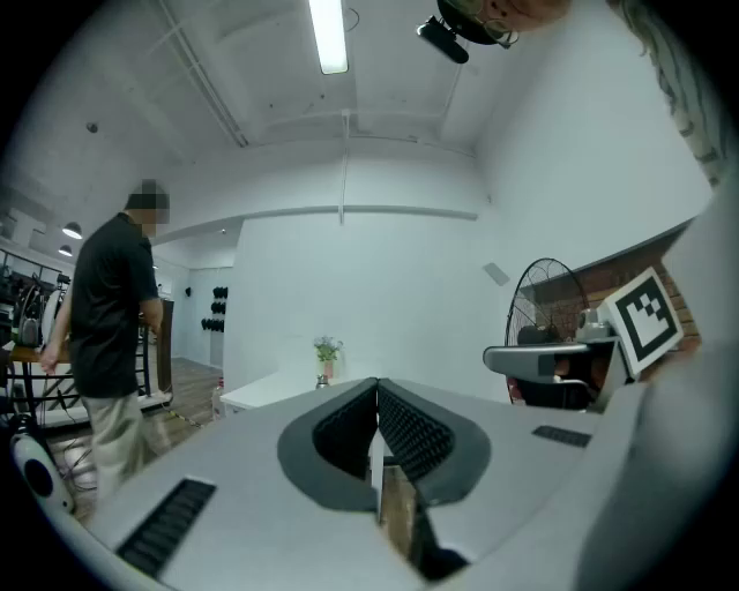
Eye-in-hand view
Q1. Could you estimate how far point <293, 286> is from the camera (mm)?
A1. ~1317 millimeters

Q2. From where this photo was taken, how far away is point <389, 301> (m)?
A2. ~1.293 meters

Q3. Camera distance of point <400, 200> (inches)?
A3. ~54.9 inches

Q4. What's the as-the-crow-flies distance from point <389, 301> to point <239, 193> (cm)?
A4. ~193.3 centimeters

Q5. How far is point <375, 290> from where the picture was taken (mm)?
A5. ~1309 millimeters

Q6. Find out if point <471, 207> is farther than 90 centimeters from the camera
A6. Yep

